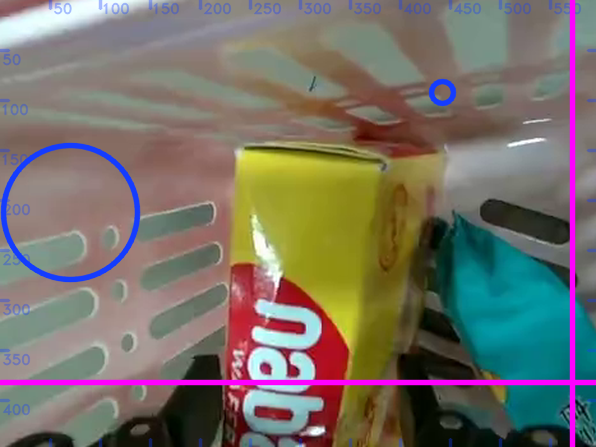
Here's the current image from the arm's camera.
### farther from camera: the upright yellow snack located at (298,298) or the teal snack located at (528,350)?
The teal snack is farther.

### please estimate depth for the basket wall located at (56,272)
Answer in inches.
Close to 5.6 in.

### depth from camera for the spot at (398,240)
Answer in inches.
It's about 5.2 in away.

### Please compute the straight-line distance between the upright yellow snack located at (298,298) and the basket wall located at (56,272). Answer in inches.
Straight line: 2.8 in.

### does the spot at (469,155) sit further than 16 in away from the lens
No.

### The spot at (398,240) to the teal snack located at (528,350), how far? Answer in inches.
Estimated: 2.1 in.

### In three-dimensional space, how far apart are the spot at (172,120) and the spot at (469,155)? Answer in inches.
approx 4.4 in

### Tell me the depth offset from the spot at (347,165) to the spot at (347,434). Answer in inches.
0.8 in, approximately.

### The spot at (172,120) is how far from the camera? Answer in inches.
I'd say 4.8 in.

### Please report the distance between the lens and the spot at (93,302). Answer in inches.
About 6.0 in from the camera.

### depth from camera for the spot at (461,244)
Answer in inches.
The spot at (461,244) sits about 5.8 in away.

